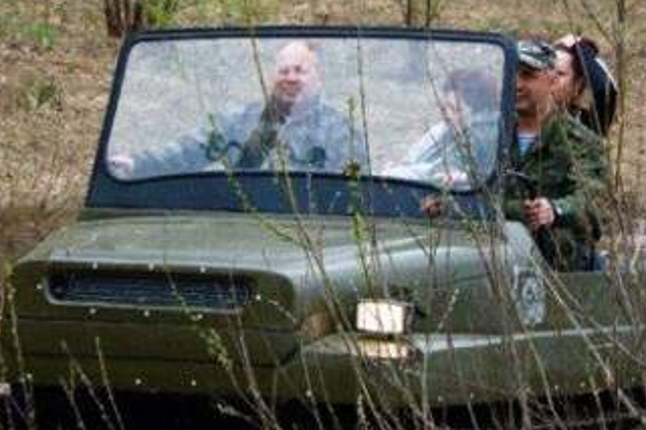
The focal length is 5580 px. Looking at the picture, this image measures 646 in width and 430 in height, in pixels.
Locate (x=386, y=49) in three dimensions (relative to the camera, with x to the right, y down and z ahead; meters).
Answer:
(0.22, -0.57, 19.11)

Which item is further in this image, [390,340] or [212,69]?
[212,69]

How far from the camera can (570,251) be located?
717 inches

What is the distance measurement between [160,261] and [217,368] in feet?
1.31

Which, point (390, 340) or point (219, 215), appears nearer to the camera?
point (390, 340)

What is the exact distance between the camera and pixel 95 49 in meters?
40.6

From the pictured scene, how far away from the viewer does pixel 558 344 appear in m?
17.4

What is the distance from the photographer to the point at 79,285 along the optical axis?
16.7 m

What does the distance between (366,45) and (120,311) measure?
296 cm

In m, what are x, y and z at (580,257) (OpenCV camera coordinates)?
(0.85, 0.14, 18.40)

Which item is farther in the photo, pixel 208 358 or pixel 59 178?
pixel 59 178

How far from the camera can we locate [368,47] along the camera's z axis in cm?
1923

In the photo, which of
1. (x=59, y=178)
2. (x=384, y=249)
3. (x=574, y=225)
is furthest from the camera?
(x=59, y=178)

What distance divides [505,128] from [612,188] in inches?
337

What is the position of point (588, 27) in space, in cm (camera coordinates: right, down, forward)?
(230, -162, 4826)

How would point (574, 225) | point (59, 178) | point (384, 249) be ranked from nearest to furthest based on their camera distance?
point (384, 249) < point (574, 225) < point (59, 178)

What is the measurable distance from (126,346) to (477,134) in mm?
2201

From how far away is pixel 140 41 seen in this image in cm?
1989

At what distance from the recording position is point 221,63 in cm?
1935

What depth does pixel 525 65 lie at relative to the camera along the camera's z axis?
727 inches

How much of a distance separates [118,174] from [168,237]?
6.51 ft

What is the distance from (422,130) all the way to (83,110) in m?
18.6

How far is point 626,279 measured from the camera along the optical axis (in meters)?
10.2
